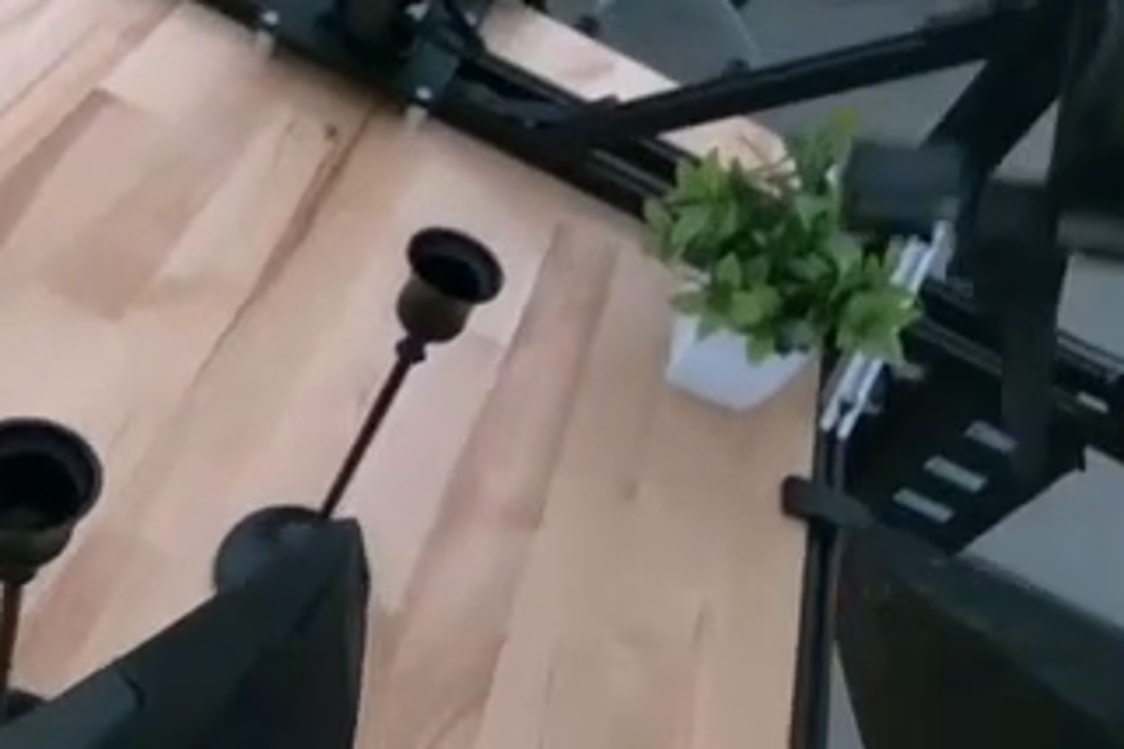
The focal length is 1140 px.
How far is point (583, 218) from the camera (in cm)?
74.7
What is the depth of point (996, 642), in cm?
7.8
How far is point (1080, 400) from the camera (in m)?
0.813
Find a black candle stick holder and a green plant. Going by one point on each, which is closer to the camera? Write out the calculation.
Black candle stick holder: pixel (453, 281), depth ~ 35.9 cm
Green plant: pixel (789, 285), depth ~ 59.2 cm
Comparison: 35.9 < 59.2
Closer: black candle stick holder
